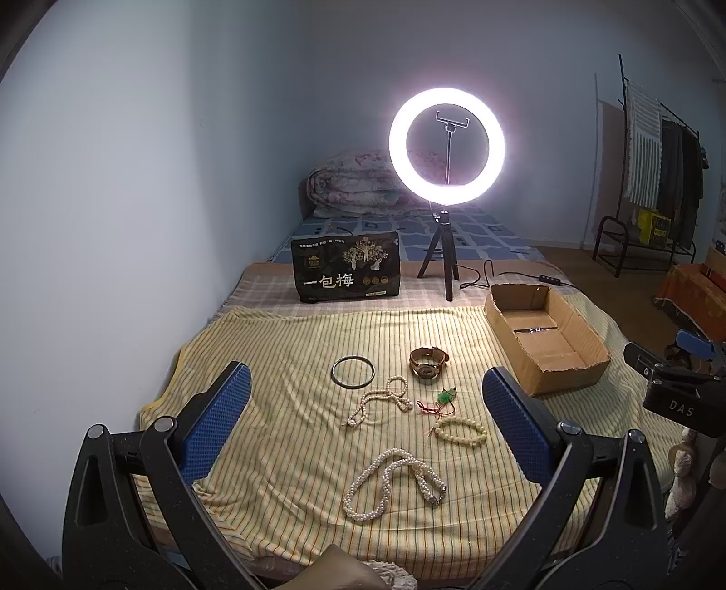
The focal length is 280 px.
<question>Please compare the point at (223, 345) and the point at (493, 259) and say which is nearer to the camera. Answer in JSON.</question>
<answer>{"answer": "point at (223, 345)"}</answer>
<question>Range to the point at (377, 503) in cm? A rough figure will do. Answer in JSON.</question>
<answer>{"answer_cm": 25}</answer>
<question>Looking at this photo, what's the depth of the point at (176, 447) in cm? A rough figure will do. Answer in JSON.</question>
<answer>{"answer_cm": 6}</answer>
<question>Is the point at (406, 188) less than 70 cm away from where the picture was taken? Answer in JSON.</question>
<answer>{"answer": false}</answer>
